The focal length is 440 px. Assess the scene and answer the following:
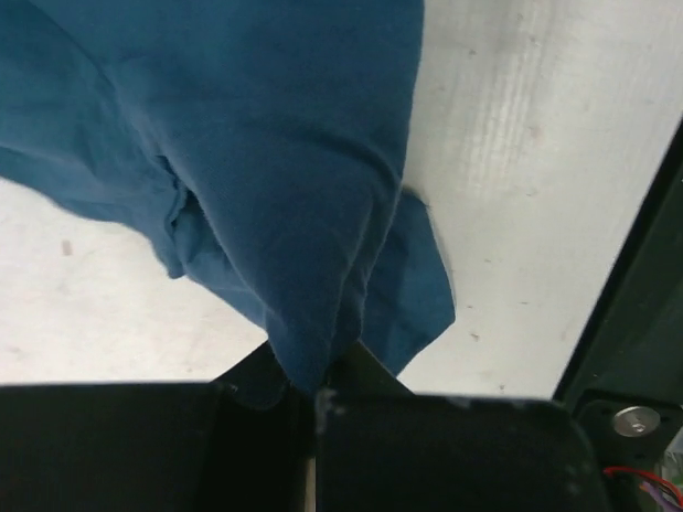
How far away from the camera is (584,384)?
300mm

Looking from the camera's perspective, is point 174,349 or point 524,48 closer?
point 524,48

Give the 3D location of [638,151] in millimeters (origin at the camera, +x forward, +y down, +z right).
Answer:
(222, -54, 152)

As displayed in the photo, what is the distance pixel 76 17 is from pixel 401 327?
247mm

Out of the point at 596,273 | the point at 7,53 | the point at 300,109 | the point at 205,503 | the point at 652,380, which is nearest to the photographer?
the point at 205,503

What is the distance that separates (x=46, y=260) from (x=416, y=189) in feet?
0.833

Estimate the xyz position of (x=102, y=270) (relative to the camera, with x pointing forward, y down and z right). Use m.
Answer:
(0.294, 0.010, -0.164)

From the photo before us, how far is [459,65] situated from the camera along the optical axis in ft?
0.691

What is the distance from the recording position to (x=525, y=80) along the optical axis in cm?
21.1

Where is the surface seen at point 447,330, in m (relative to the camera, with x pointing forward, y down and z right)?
(0.289, 0.050, 0.070)

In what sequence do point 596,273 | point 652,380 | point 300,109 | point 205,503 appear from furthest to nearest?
point 652,380 → point 596,273 → point 300,109 → point 205,503

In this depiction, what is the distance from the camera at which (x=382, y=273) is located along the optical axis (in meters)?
0.265

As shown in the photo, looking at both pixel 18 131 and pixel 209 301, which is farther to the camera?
pixel 209 301

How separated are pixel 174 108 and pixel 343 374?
0.173m

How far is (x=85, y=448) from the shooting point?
30 mm

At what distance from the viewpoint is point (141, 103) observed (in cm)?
21.5

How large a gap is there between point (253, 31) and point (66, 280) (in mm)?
221

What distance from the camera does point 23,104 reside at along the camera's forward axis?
0.227 m

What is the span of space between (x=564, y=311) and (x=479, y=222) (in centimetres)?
8.6

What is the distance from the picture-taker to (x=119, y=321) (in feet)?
1.035

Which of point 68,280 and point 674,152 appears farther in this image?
point 68,280

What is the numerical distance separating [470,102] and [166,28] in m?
0.154

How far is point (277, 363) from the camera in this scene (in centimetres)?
8.9
